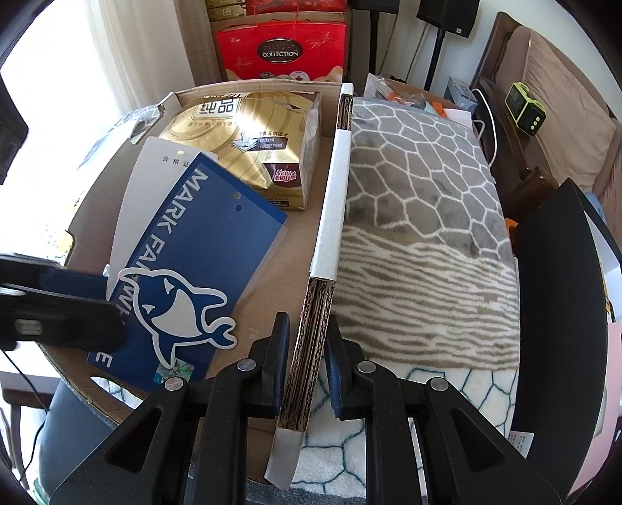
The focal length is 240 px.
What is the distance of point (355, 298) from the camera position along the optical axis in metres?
0.146

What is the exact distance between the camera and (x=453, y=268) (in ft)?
0.505

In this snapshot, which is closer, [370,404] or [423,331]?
[370,404]

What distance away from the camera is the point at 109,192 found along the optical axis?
0.136 m

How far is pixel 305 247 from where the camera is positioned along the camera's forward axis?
0.509 feet

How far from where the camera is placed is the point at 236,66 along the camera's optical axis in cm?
47.1

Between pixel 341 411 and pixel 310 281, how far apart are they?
0.160ft

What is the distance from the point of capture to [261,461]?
10.0 centimetres

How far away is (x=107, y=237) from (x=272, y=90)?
18.4cm

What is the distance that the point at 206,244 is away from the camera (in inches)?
4.91

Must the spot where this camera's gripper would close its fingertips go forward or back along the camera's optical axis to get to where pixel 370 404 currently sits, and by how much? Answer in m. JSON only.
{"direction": "back", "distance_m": 0.067}

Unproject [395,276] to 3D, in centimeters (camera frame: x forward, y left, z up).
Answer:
(15.2, -6.1, -1.3)

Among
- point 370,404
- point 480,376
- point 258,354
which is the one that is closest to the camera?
point 370,404

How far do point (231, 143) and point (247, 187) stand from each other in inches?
1.39

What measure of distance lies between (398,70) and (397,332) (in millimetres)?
1020

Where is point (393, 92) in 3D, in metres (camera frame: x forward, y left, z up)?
(0.519, -0.248, 0.464)

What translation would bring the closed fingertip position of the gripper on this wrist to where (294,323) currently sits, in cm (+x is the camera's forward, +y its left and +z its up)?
(0.6, 0.7, -0.2)

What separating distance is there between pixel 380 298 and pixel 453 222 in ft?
0.323

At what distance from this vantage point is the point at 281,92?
0.520ft

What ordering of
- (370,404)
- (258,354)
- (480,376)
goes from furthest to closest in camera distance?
(480,376) → (258,354) → (370,404)

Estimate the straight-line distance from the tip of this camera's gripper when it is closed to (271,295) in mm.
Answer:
28

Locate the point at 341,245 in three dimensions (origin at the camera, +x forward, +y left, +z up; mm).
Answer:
(163, -25, 8)

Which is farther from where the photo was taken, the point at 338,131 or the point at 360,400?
the point at 338,131

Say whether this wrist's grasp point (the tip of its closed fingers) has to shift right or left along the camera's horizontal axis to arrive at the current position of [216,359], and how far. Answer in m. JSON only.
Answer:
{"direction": "left", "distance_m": 0.052}

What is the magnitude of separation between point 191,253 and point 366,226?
4.71 inches

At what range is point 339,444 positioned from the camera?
0.347ft

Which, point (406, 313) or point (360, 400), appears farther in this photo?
point (406, 313)
